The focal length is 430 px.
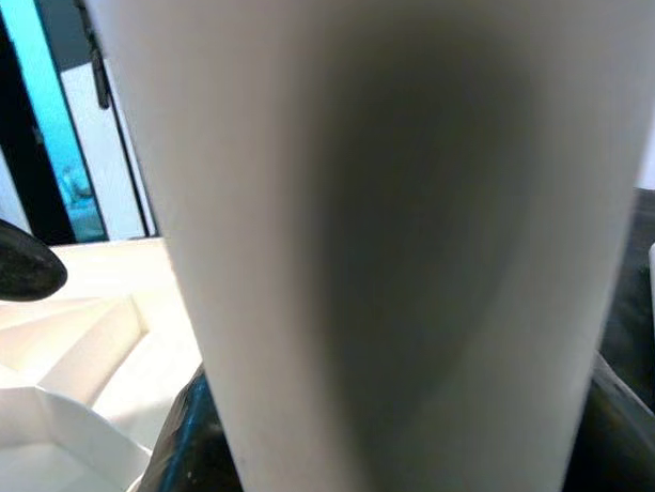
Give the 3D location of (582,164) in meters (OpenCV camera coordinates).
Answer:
(0.027, -0.009, 0.046)

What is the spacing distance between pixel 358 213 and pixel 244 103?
15 millimetres

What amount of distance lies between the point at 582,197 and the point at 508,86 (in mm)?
16

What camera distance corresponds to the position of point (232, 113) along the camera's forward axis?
42 millimetres

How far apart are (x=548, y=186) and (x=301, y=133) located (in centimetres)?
2.7

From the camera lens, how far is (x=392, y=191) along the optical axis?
0.043m

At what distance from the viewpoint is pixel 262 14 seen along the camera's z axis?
3.8 cm

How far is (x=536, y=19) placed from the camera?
39mm

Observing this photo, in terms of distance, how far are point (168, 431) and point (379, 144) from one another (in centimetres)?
5.0

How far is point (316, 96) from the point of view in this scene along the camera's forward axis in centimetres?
4.0

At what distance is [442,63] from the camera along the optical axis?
4.0 cm

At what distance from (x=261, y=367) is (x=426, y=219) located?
0.087 feet

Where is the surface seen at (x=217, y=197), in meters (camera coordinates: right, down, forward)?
(-0.012, -0.005, 0.046)

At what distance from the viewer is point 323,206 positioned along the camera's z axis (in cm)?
4.3

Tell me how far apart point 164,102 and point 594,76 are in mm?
44

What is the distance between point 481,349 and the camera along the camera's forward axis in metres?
0.051

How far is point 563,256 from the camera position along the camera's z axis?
5.0cm

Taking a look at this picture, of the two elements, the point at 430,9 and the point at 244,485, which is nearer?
the point at 430,9

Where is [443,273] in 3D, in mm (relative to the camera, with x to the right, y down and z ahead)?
(13, 3, 47)
